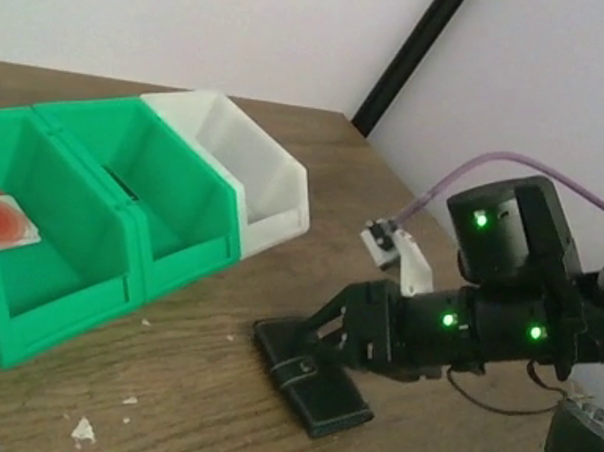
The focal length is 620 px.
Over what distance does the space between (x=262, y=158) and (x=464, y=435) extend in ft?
1.118

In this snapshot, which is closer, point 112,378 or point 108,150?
point 112,378

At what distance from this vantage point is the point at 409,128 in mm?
1021

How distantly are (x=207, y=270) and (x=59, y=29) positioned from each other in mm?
346

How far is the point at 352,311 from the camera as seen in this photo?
0.481 m

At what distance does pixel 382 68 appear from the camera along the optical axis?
1.011m

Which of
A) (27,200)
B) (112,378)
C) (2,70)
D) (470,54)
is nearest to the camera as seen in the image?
(112,378)

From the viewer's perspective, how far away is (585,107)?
0.824m

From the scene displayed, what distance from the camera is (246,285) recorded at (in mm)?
587

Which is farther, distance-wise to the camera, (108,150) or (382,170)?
(382,170)

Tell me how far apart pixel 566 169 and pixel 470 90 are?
0.626ft

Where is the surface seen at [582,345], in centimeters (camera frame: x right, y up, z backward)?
(17.5, -7.5, -39.4)

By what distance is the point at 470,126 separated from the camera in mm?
943

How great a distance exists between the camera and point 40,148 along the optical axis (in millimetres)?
473

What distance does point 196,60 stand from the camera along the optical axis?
79.8cm

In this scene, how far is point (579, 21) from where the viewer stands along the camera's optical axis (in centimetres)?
82.8

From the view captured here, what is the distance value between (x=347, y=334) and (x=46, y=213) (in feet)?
0.848

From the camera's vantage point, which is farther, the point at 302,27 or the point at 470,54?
the point at 470,54

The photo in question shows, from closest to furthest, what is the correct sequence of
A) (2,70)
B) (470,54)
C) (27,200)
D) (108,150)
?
(27,200), (108,150), (2,70), (470,54)

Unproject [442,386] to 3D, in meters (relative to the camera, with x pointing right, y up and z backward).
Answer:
(0.140, -0.161, -0.629)

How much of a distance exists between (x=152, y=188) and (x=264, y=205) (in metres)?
0.132

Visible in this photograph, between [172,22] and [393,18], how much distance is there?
1.200ft

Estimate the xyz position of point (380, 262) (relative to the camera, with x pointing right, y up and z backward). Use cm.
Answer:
(6.4, -3.0, -51.6)
